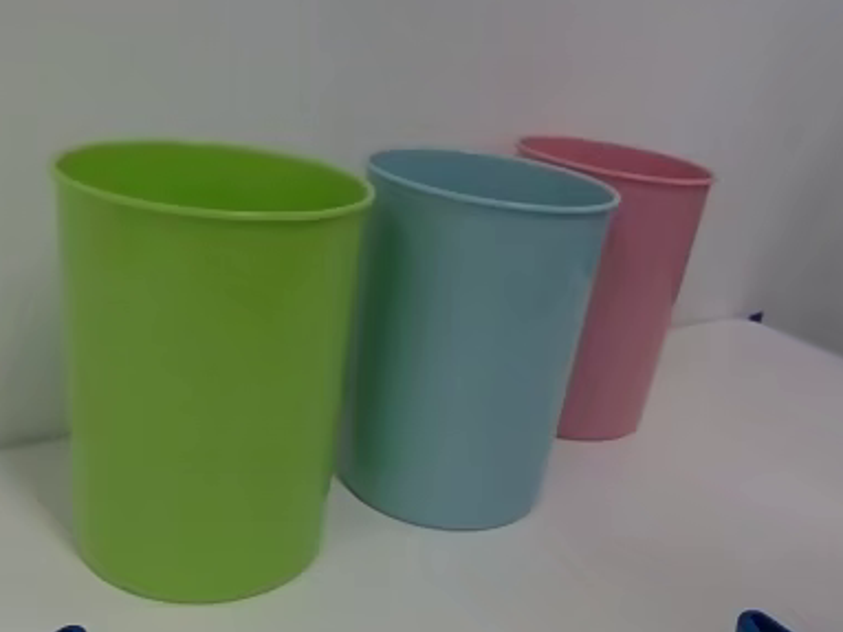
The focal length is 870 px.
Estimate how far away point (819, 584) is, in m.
0.543
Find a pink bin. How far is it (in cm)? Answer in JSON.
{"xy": [621, 287], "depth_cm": 62.4}
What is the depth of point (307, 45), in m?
0.570
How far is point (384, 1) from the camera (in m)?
0.587
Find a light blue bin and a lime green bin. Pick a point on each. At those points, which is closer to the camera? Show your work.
Light blue bin: pixel (474, 340), depth ≈ 49.7 cm
Lime green bin: pixel (203, 375), depth ≈ 40.1 cm
Comparison: 40.1 < 49.7
Closer to the camera: lime green bin
